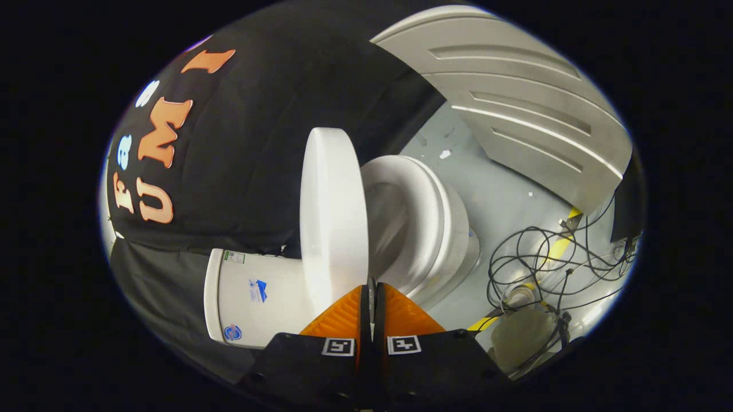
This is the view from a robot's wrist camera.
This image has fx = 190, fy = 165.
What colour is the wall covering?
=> Black
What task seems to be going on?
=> Raising or lowering a toilet lid
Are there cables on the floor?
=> Yes, there are tangled black cables on the floor.
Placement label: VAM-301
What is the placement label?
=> The placement label is VAM-301.
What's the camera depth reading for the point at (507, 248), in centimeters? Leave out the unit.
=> 50.6
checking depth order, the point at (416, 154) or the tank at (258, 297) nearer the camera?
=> tank at (258, 297)
